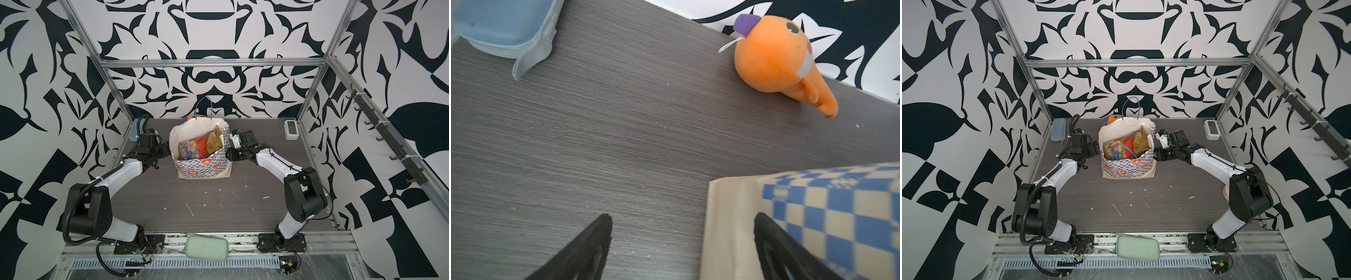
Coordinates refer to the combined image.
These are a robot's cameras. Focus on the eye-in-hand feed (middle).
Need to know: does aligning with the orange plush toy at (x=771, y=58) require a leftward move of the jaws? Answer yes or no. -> No.
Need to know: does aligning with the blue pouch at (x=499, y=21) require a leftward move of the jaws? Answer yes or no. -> Yes.
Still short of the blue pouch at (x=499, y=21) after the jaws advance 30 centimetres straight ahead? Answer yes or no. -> No.
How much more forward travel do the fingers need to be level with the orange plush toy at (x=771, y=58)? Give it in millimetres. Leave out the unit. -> 184
